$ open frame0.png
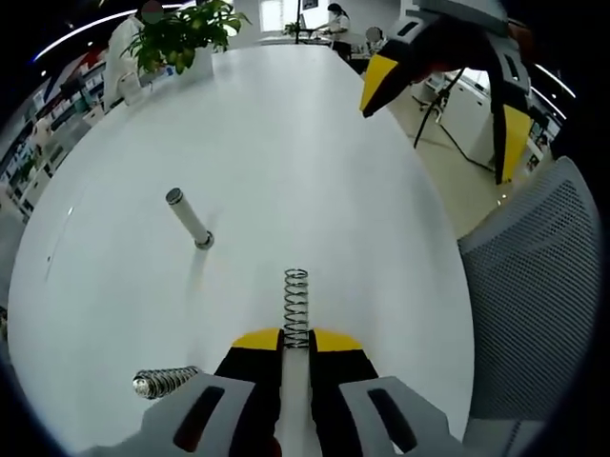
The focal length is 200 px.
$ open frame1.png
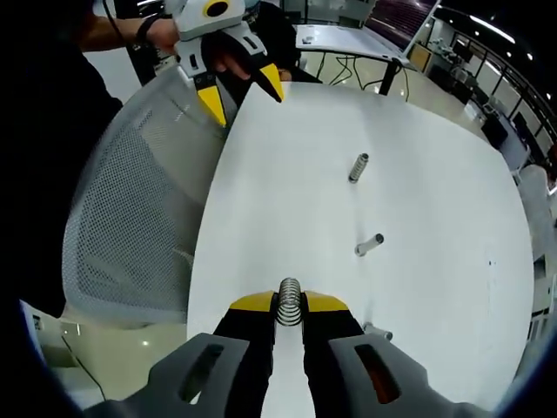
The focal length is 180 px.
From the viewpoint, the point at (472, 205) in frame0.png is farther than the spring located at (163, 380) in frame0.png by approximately 120.3 centimetres.
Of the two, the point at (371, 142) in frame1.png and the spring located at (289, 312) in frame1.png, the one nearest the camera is the spring located at (289, 312) in frame1.png.
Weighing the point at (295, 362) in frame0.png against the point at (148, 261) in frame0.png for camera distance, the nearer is the point at (295, 362) in frame0.png.
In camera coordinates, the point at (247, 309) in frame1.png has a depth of 8.4 centimetres.
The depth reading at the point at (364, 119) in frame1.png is 34.5 centimetres.
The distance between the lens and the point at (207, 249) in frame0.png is 15.1 centimetres.
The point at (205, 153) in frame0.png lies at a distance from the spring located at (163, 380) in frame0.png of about 23.8 centimetres.
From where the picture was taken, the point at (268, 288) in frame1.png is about 21.3 centimetres away.
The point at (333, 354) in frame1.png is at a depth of 4.7 centimetres.
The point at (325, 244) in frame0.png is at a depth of 15.5 centimetres.
